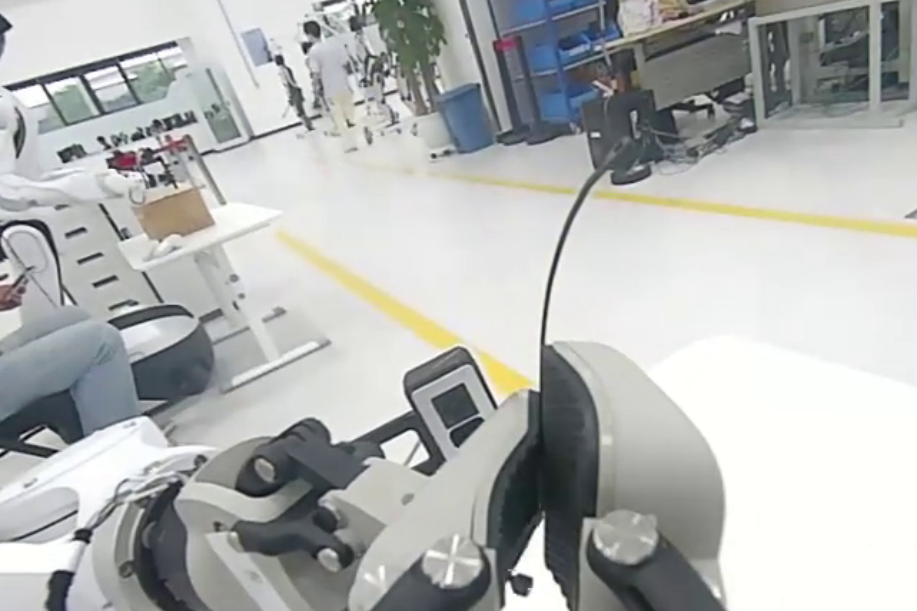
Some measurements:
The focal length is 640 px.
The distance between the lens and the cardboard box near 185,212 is 104 in.
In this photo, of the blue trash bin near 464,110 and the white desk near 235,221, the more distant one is the blue trash bin.
